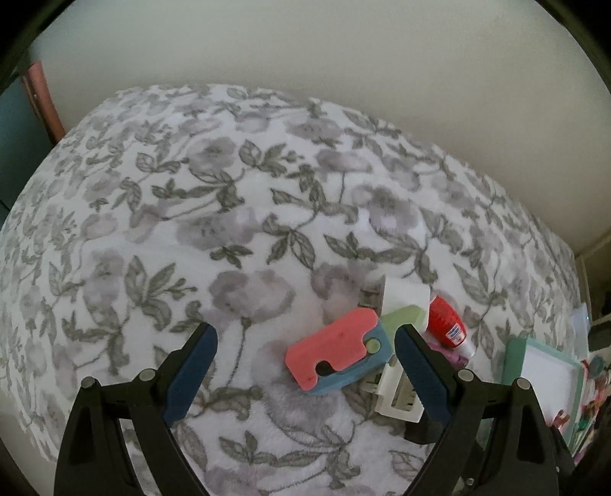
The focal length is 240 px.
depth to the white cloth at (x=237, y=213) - 7.8 in
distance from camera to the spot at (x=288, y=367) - 6.5 in
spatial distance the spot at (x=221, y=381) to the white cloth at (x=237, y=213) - 5.6 in
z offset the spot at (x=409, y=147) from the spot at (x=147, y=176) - 2.5 in
